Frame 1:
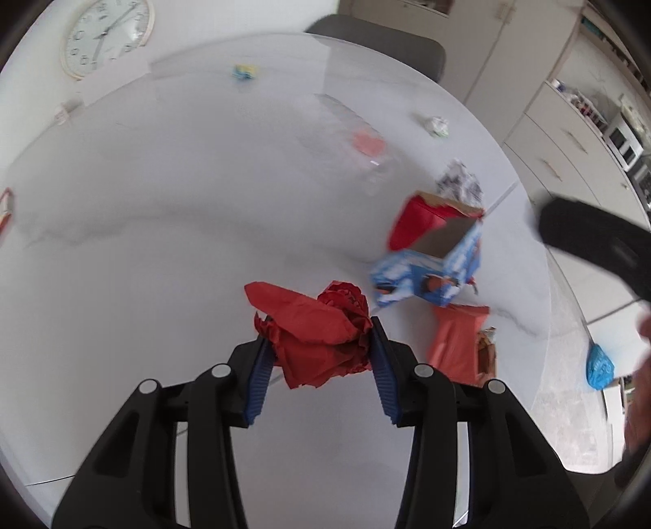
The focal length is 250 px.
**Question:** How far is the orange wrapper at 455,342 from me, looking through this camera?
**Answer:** 6.7in

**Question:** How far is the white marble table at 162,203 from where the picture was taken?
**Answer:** 8.5in

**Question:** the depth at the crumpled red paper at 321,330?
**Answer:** 3.6in

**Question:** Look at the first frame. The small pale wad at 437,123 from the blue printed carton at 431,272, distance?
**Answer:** 11.2in

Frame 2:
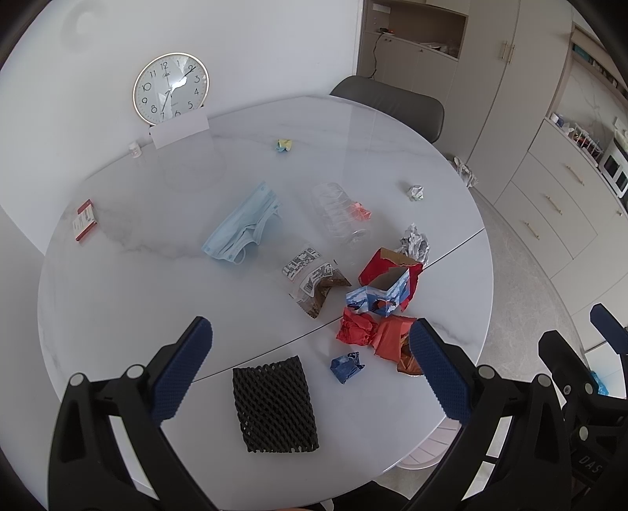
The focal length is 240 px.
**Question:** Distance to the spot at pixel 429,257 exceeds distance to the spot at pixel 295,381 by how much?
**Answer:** 5.1in

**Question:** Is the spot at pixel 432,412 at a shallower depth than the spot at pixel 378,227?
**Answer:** yes

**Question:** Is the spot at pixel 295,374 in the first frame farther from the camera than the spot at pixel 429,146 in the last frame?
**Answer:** no

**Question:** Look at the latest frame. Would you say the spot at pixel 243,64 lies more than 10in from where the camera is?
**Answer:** yes

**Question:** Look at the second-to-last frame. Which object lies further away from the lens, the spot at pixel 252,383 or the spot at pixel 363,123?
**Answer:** the spot at pixel 363,123

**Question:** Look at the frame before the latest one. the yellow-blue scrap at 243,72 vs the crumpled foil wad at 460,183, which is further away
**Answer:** the yellow-blue scrap

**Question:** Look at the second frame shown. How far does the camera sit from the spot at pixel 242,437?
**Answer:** 10.0in

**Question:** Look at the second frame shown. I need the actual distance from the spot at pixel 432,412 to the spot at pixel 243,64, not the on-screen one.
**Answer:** 40.2in

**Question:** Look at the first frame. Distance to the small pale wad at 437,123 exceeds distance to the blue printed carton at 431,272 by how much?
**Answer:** 5.8in

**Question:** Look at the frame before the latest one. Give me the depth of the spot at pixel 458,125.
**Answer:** 14.4in

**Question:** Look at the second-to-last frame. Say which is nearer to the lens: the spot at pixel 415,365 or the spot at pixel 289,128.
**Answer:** the spot at pixel 415,365

